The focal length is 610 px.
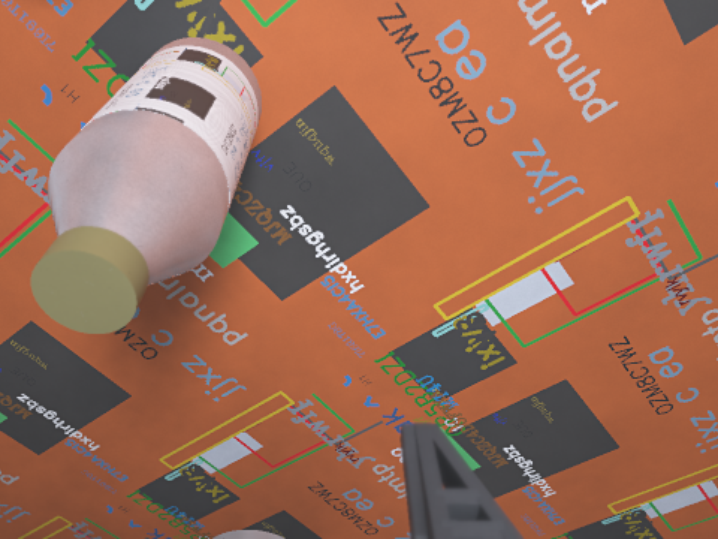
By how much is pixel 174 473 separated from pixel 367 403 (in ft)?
0.562

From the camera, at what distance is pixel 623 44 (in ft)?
0.967

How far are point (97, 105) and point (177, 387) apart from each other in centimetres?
20.1

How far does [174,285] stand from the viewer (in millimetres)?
373

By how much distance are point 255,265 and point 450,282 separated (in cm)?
11.8

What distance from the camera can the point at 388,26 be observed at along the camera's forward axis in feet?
0.947

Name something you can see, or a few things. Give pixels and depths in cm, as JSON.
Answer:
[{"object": "bottle", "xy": [147, 184], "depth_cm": 19.0}]

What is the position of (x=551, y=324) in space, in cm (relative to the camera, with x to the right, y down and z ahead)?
(12.0, 3.4, 39.1)

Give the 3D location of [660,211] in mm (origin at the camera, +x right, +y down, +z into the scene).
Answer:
(165, -32, 346)

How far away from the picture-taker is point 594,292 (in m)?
0.377

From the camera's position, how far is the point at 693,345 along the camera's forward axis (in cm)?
40.1

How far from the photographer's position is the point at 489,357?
40.7 centimetres

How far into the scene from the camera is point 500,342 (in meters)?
0.400

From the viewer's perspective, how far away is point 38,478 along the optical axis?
481 mm

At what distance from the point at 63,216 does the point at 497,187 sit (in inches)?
8.89
